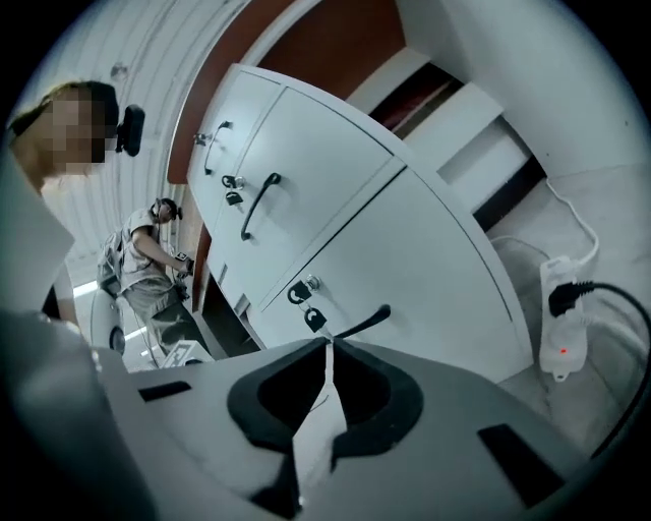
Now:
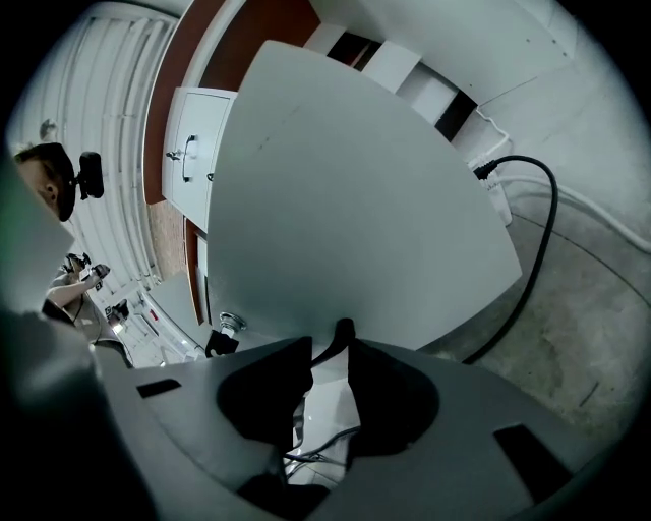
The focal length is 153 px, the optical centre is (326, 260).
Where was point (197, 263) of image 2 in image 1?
[206, 258]
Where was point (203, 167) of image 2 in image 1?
[228, 163]
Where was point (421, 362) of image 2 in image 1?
on the gripper
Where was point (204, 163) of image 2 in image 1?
[230, 159]
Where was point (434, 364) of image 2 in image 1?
on the gripper
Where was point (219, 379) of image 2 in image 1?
on the gripper
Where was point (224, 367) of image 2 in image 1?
on the gripper
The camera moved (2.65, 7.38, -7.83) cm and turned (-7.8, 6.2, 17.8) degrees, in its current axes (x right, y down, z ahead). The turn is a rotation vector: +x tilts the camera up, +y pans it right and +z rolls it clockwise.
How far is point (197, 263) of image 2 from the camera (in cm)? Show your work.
Match in image 1: (206, 258)
Lens distortion: too large to triangulate
Depth ≈ 63.1 cm
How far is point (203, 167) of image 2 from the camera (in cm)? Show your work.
Match in image 1: (228, 163)
Lens distortion: too large to triangulate
Depth ≈ 24.7 cm
